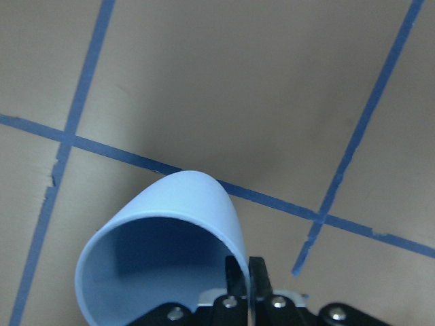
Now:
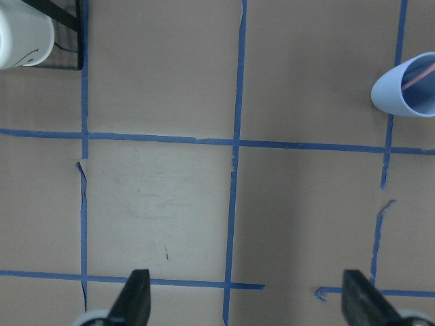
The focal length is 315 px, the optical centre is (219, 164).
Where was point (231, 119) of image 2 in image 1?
[66, 92]
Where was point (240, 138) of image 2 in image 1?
[78, 132]
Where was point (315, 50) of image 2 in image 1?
[250, 12]
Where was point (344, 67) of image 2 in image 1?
[291, 59]
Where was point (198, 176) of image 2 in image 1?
out of view
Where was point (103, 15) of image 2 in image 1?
out of view
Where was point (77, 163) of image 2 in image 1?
out of view
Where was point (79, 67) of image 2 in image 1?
out of view
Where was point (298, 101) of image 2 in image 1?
[195, 96]
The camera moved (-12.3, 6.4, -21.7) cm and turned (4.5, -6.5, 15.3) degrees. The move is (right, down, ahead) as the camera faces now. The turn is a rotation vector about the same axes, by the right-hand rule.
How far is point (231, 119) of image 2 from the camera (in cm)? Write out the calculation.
In image 1: (66, 92)
Lens distortion: small
With the camera's turn undone = (66, 92) rotated by (-4.5, 6.5, -15.3) degrees = (100, 156)
Disparity in x = 100 − 231 = -131 px
Pixels from centre = 100 − 219 = -119 px
Depth = (focal length × move right − pixels from centre × move ahead) / disparity = (315 × (-12.3) − (-119) × (-21.7)) / (-131) = (-3874.5 − 2582.3) / (-131) = -6456.8 / (-131) = 49.3 cm
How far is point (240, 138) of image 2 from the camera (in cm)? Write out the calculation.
In image 1: (78, 132)
Lens distortion: small
With the camera's turn undone = (78, 132) rotated by (-4.5, 6.5, -15.3) degrees = (119, 189)
Disparity in x = 119 − 240 = -121 px
Pixels from centre = 119 − 219 = -100 px
Depth = (focal length × move right − pixels from centre × move ahead) / disparity = (315 × (-12.3) − (-100) × (-21.7)) / (-121) = (-3874.5 − 2170) / (-121) = -6044.5 / (-121) = 50.0 cm
